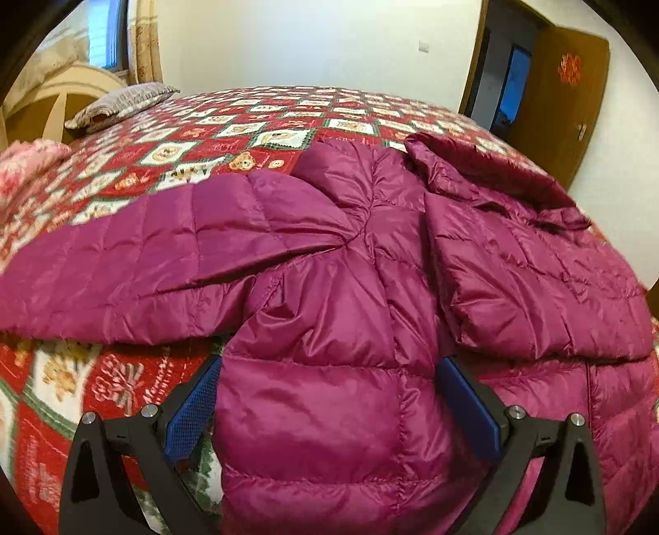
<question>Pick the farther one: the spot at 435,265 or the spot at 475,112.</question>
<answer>The spot at 475,112.</answer>
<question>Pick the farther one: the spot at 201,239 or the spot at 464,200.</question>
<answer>The spot at 464,200.</answer>
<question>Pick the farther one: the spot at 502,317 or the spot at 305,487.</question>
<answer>The spot at 502,317.</answer>
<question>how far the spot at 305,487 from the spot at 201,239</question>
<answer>13.9 centimetres.</answer>
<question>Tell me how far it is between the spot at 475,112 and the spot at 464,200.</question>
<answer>417.3 centimetres.</answer>
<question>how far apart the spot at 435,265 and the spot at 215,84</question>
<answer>221.7 centimetres.</answer>
